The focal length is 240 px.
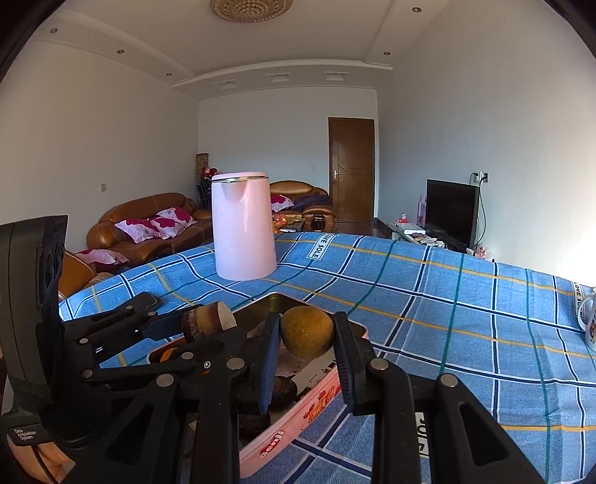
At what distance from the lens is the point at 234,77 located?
3193 millimetres

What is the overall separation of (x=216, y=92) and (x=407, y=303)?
482.3 cm

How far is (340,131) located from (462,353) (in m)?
4.456

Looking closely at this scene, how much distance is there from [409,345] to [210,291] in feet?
1.141

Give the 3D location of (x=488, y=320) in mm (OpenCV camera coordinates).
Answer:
(307, 121, 270)

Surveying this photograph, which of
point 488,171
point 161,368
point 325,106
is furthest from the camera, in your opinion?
point 325,106

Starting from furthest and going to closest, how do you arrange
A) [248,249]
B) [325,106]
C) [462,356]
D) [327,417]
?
[325,106] > [248,249] > [462,356] > [327,417]

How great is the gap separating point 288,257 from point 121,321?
439 mm

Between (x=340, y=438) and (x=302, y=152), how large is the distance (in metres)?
4.393

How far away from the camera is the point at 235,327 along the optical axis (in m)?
0.145

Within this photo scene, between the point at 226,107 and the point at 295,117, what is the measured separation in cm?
137.5

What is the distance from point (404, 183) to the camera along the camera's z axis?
9.645 ft

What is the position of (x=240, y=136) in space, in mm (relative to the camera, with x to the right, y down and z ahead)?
(-1087, -2008, 4067)

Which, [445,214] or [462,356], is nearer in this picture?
[462,356]

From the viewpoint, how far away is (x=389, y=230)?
3.726m

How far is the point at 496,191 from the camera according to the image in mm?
1147

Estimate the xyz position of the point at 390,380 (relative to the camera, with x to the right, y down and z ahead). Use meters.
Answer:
(0.030, 0.044, 0.062)

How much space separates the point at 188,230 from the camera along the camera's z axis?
2.630 metres

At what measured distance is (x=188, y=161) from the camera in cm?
384.7

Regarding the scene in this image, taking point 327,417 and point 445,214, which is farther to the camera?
point 445,214

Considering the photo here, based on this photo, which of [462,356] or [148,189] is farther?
[148,189]

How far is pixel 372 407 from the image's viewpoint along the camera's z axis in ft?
0.193

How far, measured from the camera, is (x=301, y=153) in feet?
13.613
